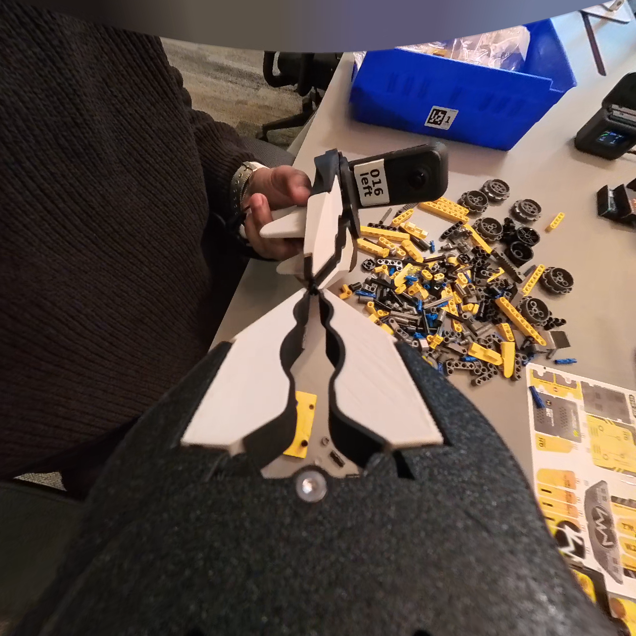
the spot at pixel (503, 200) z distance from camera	40 cm
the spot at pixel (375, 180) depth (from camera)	25 cm
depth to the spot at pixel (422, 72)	36 cm
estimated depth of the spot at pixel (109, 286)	21 cm
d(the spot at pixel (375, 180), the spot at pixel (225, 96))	182 cm
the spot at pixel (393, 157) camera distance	23 cm
